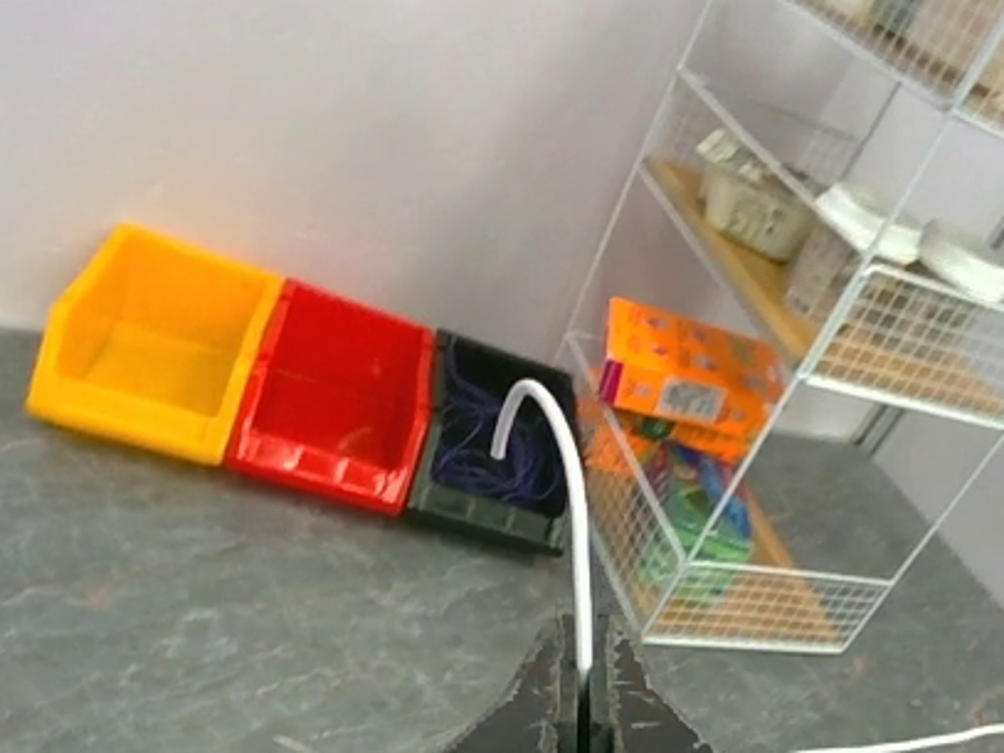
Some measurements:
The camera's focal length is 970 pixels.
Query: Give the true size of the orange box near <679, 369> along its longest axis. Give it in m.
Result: 0.142m.
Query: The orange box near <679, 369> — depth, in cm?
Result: 76.8cm.
